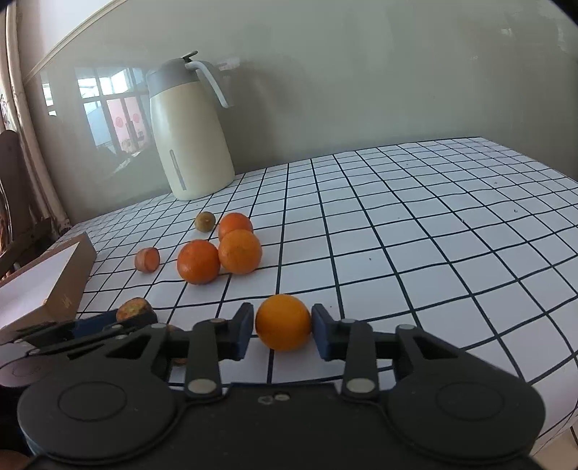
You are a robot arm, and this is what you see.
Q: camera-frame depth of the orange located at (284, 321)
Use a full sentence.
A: Looking through the camera, the orange located at (284, 321) is about 12.7 centimeters away.
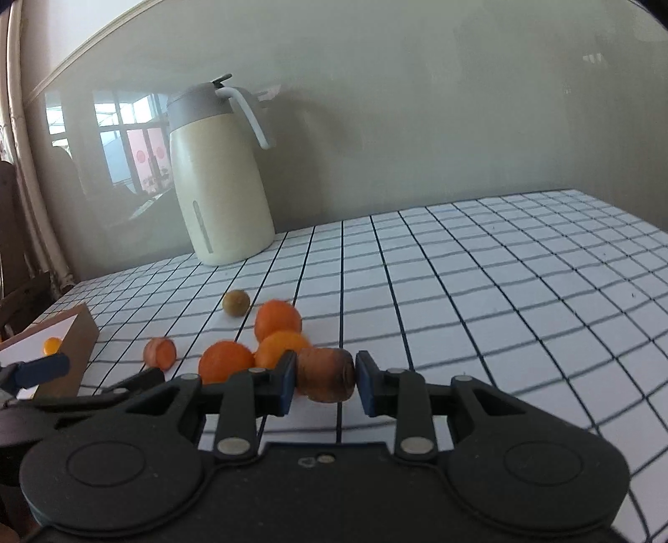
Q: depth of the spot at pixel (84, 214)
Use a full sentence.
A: Looking through the camera, the spot at pixel (84, 214) is about 55.6 centimeters away.
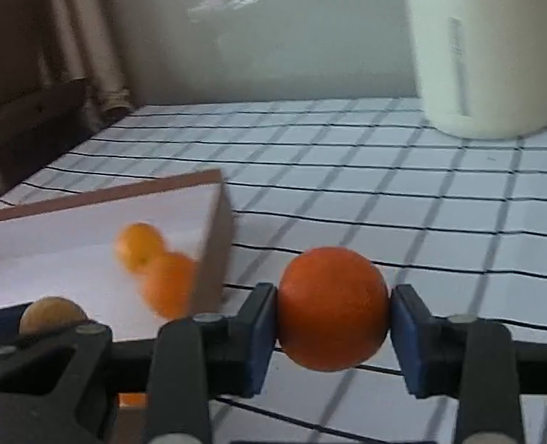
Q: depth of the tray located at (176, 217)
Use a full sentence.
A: Looking through the camera, the tray located at (176, 217) is about 38.1 centimeters away.
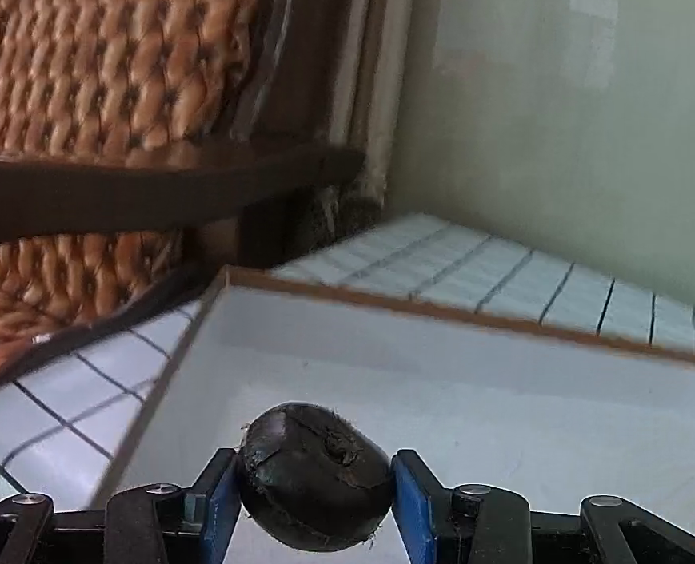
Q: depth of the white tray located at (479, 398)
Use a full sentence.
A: Looking through the camera, the white tray located at (479, 398) is about 31.7 centimeters away.
